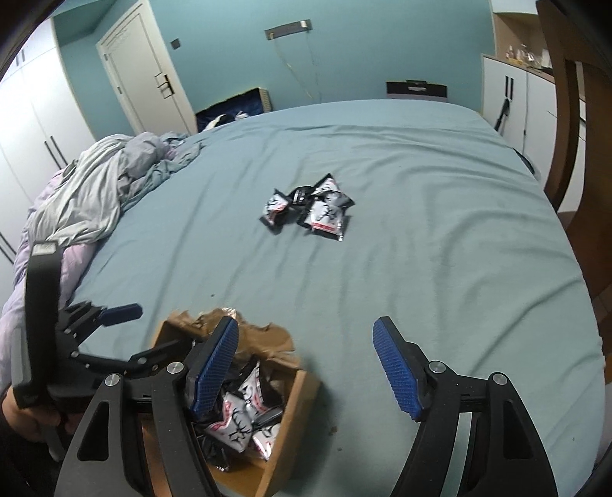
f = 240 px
Operator: Of the spot at <179, 290> and the bed at <440, 248>, which lies nearer to the camera?
Robot: the bed at <440, 248>
Operator: Of the loose packets at <312, 209> and the spot at <415, 98>, which lies nearer to the camera?
Robot: the loose packets at <312, 209>
Operator: Of the spot at <215, 144> and the spot at <262, 299>, which lies nearer to the camera?
Robot: the spot at <262, 299>
Operator: Of the spot at <360, 71> and the spot at <386, 253>, which lies nearer to the camera?
Robot: the spot at <386, 253>
Operator: How far is the bed at <440, 248> from the loose packets at <312, 209> in centimeters?
Robot: 19.8cm
Operator: What's the camera depth reading for the spot at <246, 110> in centimeters?
Robot: 162.5cm
Operator: Measure the spot at <262, 299> to the spot at <215, 144>, straight line. (Unit: centimeters)
Robot: 73.4cm
